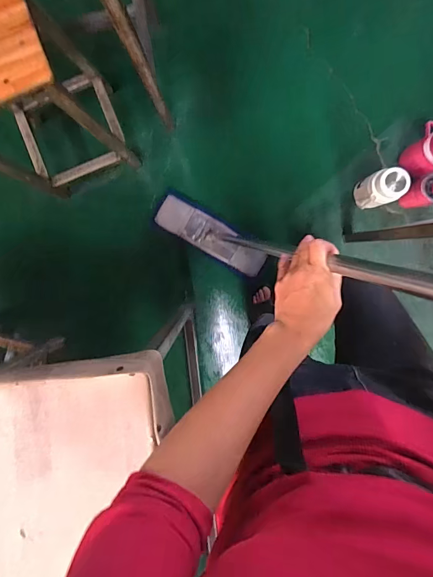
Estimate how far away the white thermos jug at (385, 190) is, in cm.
109.1
